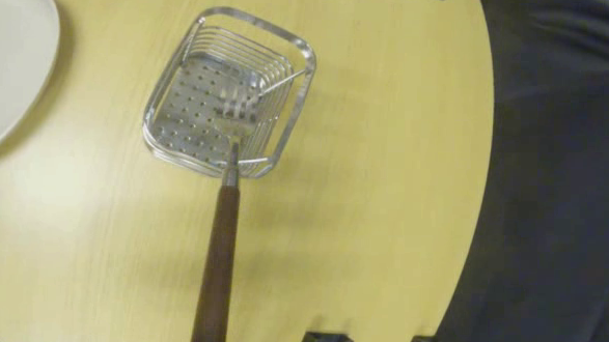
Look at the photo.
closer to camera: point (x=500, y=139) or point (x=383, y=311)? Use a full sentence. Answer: Between point (x=500, y=139) and point (x=383, y=311), the one that comes first in depth is point (x=383, y=311).
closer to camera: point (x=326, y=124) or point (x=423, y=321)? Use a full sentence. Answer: Between point (x=326, y=124) and point (x=423, y=321), the one that comes first in depth is point (x=326, y=124).
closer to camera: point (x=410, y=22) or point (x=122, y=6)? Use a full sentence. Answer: Between point (x=410, y=22) and point (x=122, y=6), the one that comes first in depth is point (x=122, y=6).
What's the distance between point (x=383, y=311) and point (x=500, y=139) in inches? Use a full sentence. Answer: From point (x=383, y=311) to point (x=500, y=139) it is 17.7in.
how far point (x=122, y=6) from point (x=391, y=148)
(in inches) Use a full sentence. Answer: A string stretched from point (x=122, y=6) to point (x=391, y=148) would measure 11.9in.
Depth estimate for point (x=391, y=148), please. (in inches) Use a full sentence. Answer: From the viewpoint of this photo, point (x=391, y=148) is 14.0in away.
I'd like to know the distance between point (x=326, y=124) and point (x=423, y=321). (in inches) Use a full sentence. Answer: The straight-line distance between point (x=326, y=124) and point (x=423, y=321) is 12.1in.
